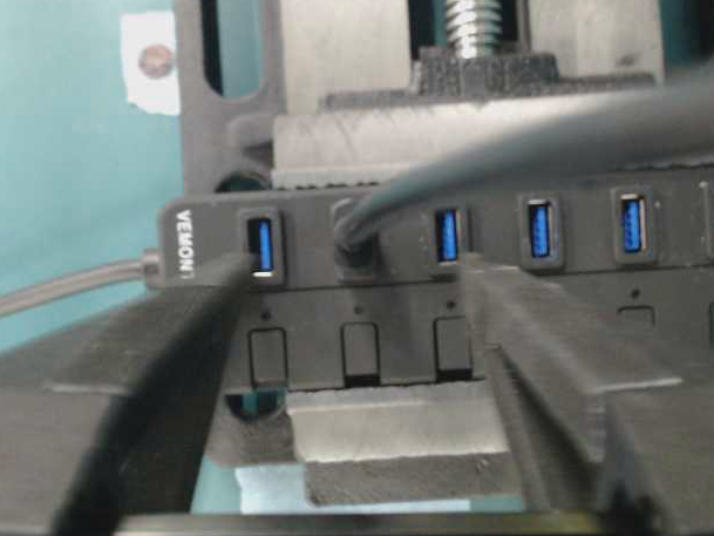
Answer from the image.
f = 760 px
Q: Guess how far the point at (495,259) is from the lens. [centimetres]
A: 17.5 centimetres
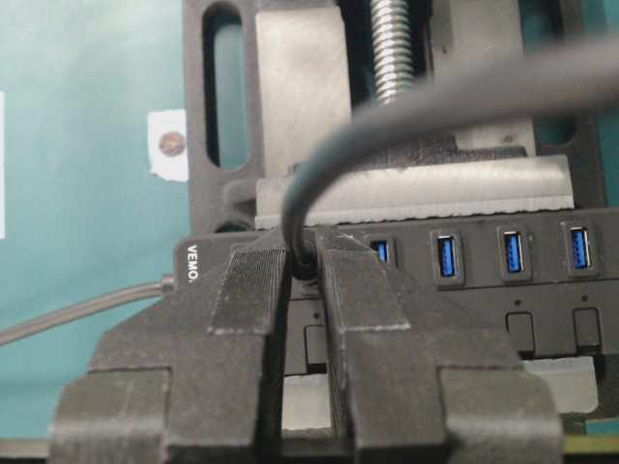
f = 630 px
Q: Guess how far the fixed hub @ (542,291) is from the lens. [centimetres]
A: 19.3 centimetres
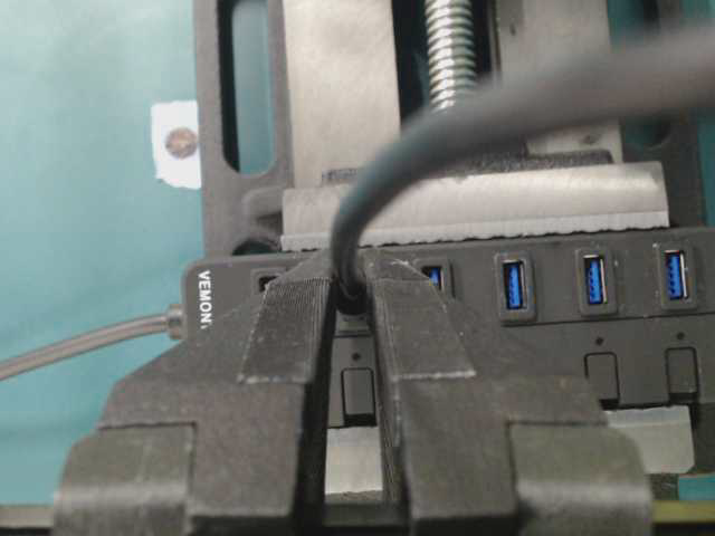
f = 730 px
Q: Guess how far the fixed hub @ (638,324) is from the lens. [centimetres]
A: 18.5 centimetres
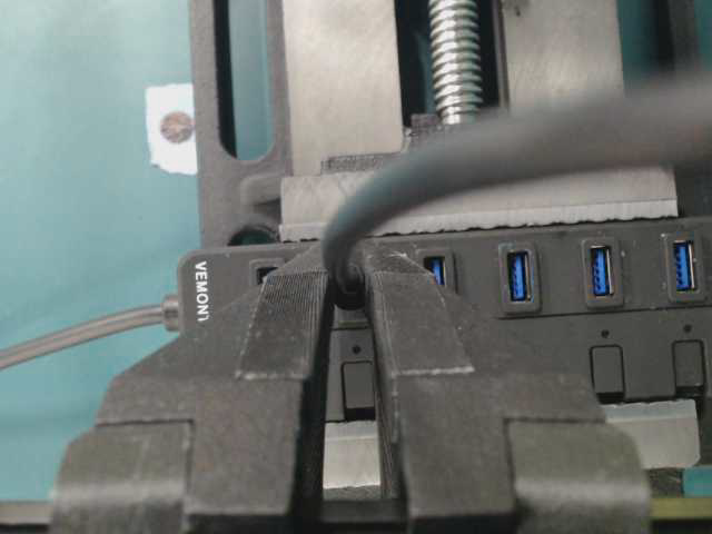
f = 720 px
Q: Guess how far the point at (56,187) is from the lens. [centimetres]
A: 24.1 centimetres
